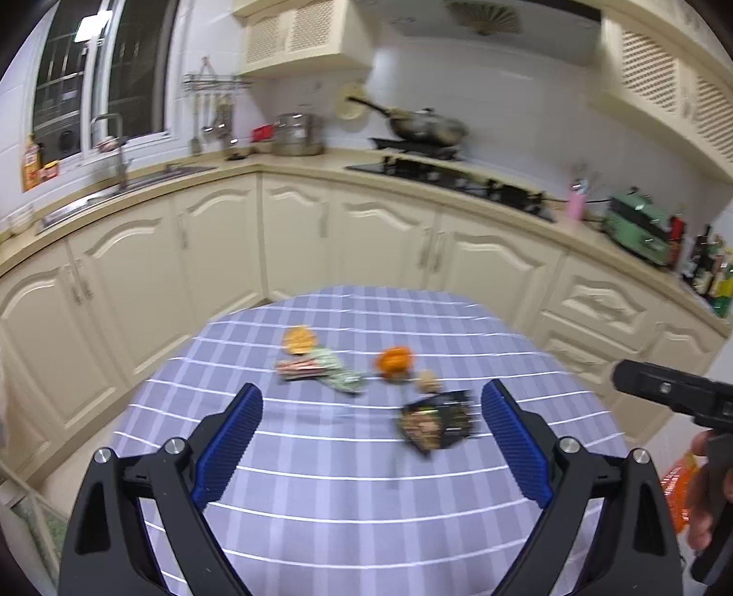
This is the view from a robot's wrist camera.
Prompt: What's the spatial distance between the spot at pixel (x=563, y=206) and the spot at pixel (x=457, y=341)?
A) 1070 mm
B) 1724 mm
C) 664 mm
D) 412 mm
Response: A)

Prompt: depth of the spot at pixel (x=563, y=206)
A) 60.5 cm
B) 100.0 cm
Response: B)

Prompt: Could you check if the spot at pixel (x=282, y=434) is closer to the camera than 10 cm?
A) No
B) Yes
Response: A)

